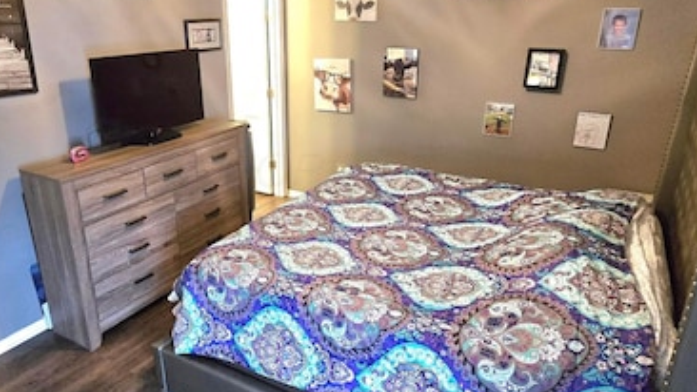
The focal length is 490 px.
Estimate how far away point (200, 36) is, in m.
3.809
